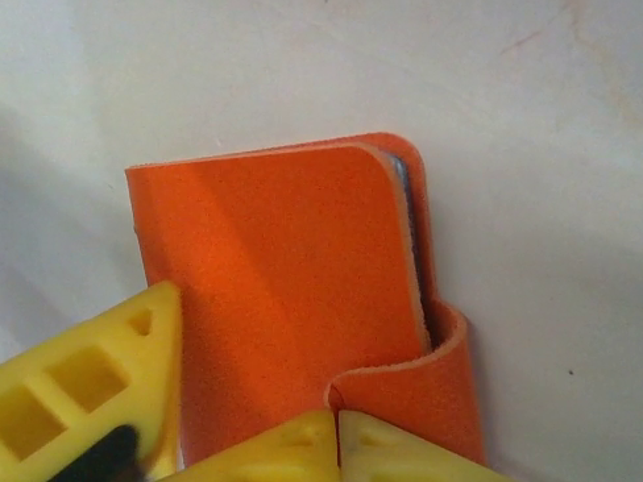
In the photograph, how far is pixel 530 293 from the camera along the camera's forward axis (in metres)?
0.083

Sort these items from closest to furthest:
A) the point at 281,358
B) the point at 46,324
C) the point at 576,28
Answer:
the point at 576,28, the point at 281,358, the point at 46,324

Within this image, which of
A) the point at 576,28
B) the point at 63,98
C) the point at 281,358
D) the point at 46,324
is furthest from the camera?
the point at 46,324

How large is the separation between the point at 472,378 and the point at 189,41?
3.52 inches

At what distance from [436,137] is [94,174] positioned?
10.0cm

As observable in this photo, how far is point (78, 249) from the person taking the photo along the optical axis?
0.158m

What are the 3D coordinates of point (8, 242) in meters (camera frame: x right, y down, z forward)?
(-0.110, 0.001, 0.183)

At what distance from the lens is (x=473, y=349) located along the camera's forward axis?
0.298 ft

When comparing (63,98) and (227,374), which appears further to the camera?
(63,98)

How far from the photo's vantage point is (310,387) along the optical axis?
0.100 meters

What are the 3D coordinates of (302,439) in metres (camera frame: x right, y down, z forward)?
(-0.003, 0.031, 0.081)

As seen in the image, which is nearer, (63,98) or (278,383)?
(278,383)

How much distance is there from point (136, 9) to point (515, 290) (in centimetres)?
10.2

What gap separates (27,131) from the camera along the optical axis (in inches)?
6.23

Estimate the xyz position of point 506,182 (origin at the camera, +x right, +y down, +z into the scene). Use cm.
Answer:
(2.9, -0.9, 8.1)

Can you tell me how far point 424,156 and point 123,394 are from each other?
0.063 m

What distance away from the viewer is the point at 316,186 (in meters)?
0.086

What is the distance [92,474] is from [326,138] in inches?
2.63

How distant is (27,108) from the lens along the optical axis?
0.155 meters

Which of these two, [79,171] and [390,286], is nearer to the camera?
[390,286]

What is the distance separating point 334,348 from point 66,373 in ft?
0.148

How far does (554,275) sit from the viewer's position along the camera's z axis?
8.0 centimetres

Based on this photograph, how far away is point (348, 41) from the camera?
0.298 ft
